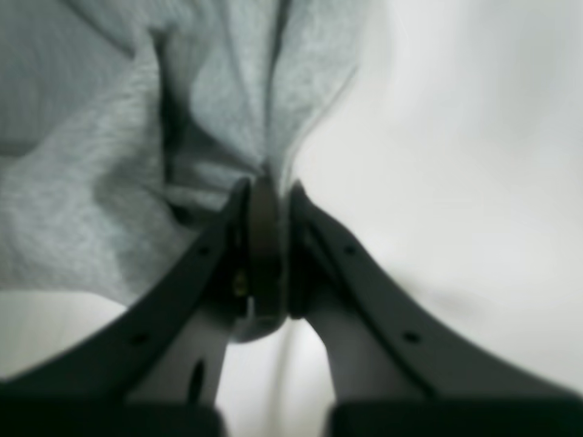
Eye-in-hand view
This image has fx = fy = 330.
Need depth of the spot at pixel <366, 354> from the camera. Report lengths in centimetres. The depth is 6.5 cm.
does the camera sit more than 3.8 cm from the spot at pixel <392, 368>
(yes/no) Yes
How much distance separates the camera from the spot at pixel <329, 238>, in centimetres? I'd say 8.8 cm.
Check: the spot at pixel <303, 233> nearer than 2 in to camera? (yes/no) No
